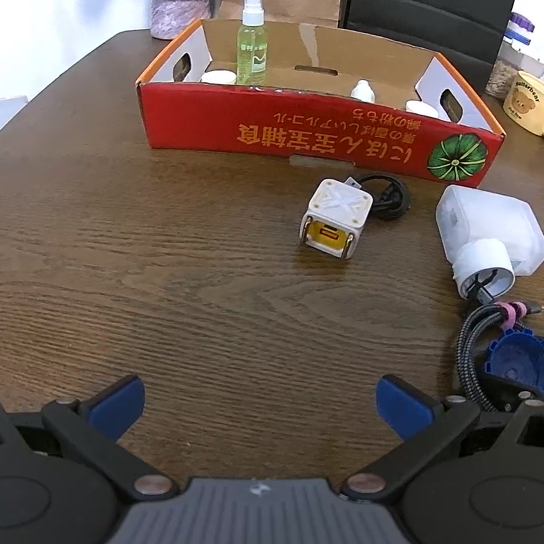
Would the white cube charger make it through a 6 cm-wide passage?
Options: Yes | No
Yes
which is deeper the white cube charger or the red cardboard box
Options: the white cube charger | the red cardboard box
the red cardboard box
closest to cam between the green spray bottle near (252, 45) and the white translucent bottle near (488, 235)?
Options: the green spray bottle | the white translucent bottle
the white translucent bottle
